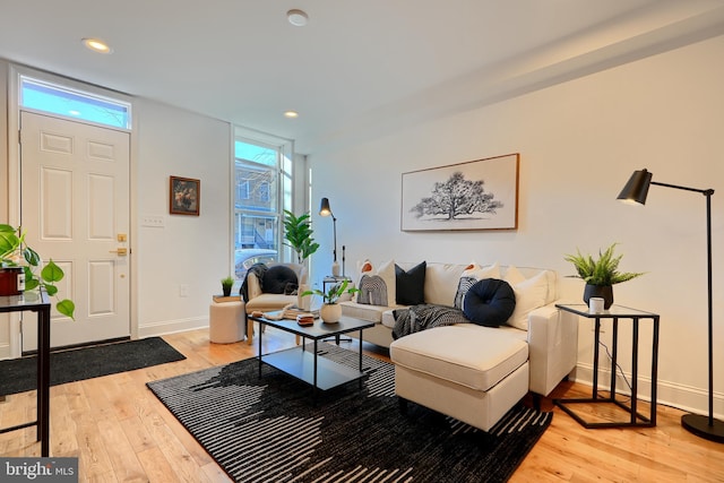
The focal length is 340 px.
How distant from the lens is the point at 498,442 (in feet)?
5.82

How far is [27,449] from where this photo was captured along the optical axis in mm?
1679

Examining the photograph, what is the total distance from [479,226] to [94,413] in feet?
10.5

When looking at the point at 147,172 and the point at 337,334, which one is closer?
the point at 337,334

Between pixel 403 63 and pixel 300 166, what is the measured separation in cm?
270

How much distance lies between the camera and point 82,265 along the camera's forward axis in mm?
3299

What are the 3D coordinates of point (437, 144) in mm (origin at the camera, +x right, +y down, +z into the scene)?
(795, -1028, 3590)

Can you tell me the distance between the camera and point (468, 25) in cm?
230

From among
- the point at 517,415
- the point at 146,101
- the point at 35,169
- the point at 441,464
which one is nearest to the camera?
the point at 441,464

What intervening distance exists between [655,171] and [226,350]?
12.4 ft

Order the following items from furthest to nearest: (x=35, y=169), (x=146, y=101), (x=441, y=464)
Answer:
(x=146, y=101) → (x=35, y=169) → (x=441, y=464)

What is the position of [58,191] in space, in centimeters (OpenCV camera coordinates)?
(-284, -46, 317)

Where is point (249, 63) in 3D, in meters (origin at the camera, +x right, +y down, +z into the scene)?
(-0.94, -1.49, 2.85)

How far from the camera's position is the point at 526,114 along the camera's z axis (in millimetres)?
2967

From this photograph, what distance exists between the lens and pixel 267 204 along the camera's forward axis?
16.0 ft

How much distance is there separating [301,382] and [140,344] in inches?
78.6

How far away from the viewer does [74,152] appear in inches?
128

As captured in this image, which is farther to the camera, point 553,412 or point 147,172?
point 147,172

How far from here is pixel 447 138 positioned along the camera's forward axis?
3.51 meters

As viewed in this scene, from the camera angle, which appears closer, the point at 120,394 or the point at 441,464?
the point at 441,464

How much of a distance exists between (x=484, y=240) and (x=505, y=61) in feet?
5.00

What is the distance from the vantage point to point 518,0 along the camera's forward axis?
2061 mm

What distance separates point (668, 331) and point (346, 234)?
3.25m
